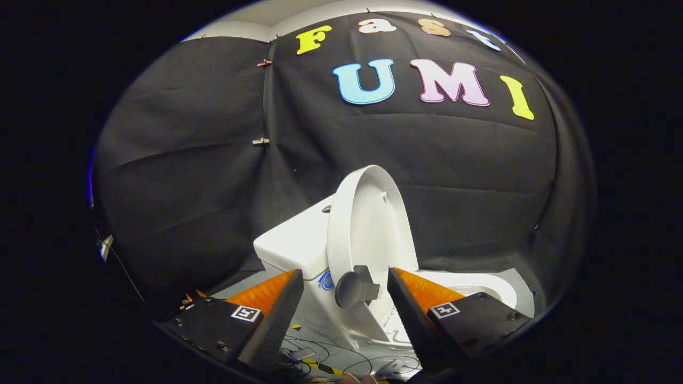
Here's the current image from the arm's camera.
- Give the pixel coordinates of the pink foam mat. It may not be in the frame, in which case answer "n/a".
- n/a
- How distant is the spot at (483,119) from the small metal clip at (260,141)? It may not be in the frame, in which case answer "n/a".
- The distance of the small metal clip at (260,141) from the spot at (483,119) is about 1.182 metres.
